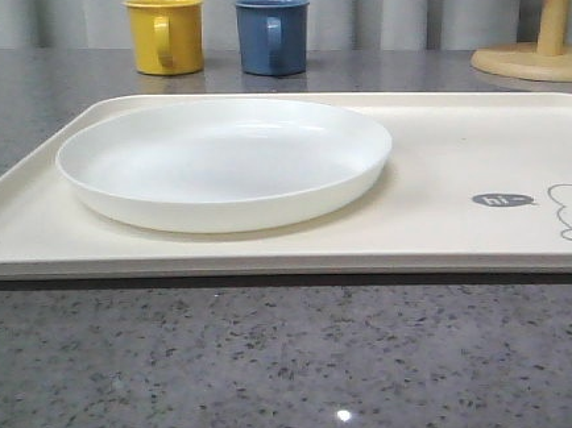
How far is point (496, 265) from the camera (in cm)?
26.1
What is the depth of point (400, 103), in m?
0.501
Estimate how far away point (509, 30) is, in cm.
76.1
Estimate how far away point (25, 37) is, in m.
0.776
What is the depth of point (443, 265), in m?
0.262
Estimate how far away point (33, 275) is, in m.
0.261
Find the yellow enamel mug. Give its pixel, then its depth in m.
(166, 30), 0.602 m
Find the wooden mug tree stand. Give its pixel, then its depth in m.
(550, 59), 0.662 m
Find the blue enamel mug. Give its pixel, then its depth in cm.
(272, 37), 60.5 cm
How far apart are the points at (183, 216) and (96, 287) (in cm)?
4.8
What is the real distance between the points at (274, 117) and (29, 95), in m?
0.496
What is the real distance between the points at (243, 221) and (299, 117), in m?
0.169
